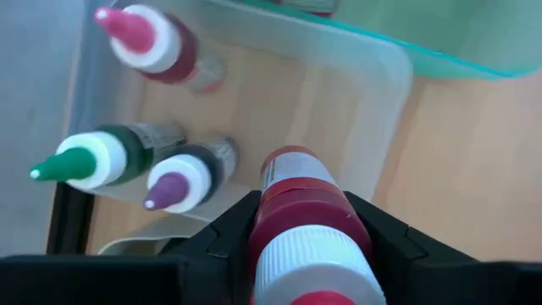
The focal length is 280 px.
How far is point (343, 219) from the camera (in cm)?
7.2
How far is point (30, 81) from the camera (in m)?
0.223
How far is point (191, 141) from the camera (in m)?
0.224
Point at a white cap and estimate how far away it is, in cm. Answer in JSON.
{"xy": [313, 263], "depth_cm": 5.6}
